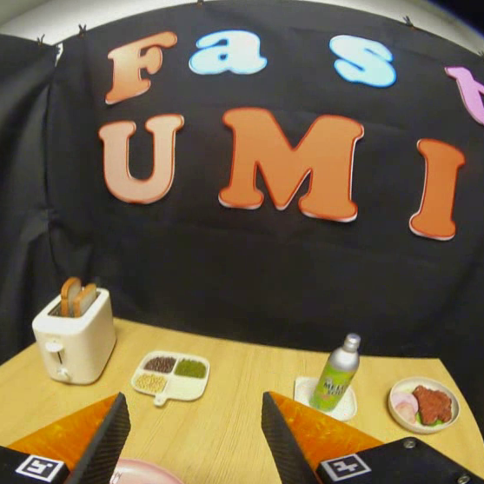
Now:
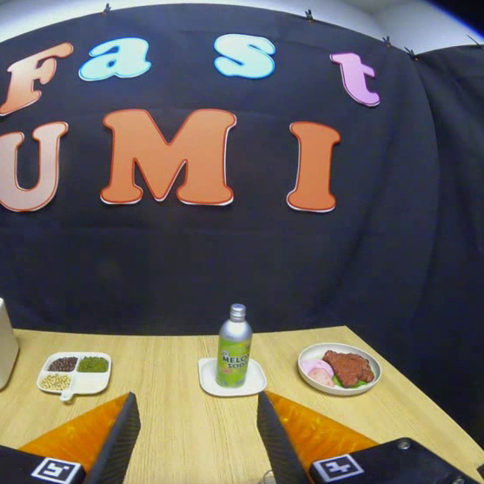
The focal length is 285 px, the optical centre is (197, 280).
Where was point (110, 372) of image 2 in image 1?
[207, 379]
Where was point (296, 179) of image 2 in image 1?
[421, 201]
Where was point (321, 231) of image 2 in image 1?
[437, 259]
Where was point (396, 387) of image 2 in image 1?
[464, 428]
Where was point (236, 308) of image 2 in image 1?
[351, 338]
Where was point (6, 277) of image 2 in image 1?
[110, 264]
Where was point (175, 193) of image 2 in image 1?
[298, 203]
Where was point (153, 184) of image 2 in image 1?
[275, 191]
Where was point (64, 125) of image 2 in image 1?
[180, 119]
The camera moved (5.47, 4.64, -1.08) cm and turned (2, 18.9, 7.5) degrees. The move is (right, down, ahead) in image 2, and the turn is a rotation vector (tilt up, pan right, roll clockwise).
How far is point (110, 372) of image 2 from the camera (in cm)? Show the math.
Same point in image 1: (207, 379)
Lens distortion: too large to triangulate
Estimated depth ≈ 59.8 cm
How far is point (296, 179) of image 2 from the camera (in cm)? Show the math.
Same point in image 1: (421, 201)
Lens distortion: too large to triangulate
Estimated depth ≈ 68.9 cm
